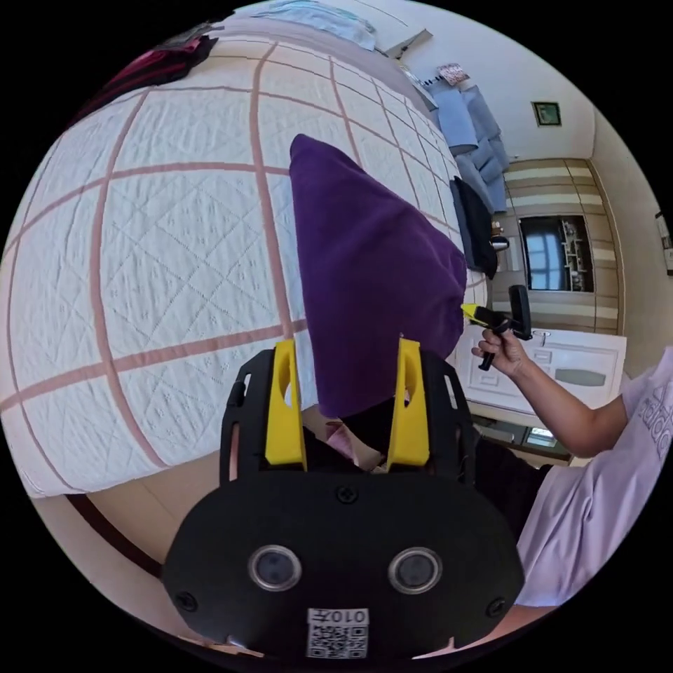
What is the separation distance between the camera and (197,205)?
0.147m

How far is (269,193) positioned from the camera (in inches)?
7.72

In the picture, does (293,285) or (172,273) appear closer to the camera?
(172,273)

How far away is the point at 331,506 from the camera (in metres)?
0.044

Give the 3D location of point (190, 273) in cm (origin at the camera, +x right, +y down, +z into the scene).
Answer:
(-15.0, -7.1, 15.8)

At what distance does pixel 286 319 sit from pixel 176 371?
5.47 inches

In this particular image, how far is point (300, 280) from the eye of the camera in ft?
0.779

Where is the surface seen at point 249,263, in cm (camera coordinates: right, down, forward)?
(-10.0, -9.1, 19.6)

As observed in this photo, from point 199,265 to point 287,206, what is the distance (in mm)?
135

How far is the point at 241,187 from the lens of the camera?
0.173 metres

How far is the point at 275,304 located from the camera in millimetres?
222

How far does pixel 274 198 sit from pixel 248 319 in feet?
0.521

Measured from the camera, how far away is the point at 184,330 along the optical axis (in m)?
0.161

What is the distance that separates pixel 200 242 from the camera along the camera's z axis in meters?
0.159

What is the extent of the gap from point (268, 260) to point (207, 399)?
17.3 cm

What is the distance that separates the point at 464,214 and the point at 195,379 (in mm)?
952

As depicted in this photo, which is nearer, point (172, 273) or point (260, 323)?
point (172, 273)

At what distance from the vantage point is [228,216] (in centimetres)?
17.2

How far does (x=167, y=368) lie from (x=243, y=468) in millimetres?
169

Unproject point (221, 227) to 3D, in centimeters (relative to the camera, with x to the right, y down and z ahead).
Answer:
(-12.7, -12.7, 17.0)

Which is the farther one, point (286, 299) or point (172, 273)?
point (286, 299)
